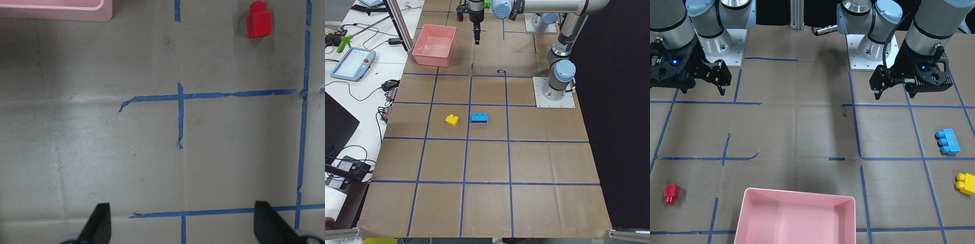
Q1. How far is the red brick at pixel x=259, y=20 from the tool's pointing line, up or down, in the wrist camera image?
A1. 201 mm up.

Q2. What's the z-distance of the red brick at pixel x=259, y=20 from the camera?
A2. 397 mm.

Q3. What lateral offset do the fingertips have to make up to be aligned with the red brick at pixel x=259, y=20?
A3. 149 mm right.

